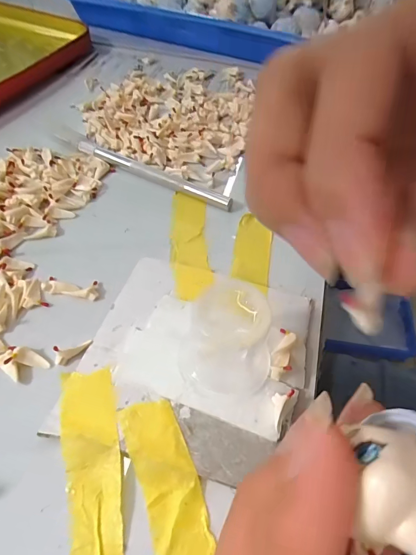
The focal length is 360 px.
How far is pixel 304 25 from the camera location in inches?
13.19

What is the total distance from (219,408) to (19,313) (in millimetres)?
102

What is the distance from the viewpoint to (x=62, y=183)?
8.84 inches

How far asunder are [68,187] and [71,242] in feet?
0.135

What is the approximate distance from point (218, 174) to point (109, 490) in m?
0.189

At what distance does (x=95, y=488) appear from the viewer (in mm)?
123

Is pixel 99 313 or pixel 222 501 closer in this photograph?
pixel 222 501

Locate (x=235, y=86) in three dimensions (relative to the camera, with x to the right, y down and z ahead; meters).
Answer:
(0.024, -0.158, 0.318)

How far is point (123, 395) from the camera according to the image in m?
0.141

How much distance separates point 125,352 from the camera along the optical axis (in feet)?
0.503

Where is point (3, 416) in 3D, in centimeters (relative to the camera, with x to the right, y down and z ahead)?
(-7.9, 5.4, 13.9)

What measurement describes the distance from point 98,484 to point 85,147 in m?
0.202

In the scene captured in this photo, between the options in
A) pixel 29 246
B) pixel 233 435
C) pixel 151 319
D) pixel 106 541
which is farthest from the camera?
pixel 29 246

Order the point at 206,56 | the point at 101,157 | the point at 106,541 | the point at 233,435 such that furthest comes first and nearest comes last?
the point at 206,56 > the point at 101,157 > the point at 233,435 > the point at 106,541

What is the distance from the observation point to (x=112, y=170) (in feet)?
0.786

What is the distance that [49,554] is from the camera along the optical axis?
0.112m

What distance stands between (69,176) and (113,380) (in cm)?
14.1

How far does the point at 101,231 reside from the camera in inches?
8.17

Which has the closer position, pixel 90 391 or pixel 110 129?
pixel 90 391

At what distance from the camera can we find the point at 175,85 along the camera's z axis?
31.5cm

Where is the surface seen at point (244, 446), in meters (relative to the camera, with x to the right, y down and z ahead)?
(0.013, 0.063, 0.131)

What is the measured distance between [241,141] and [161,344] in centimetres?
16.9
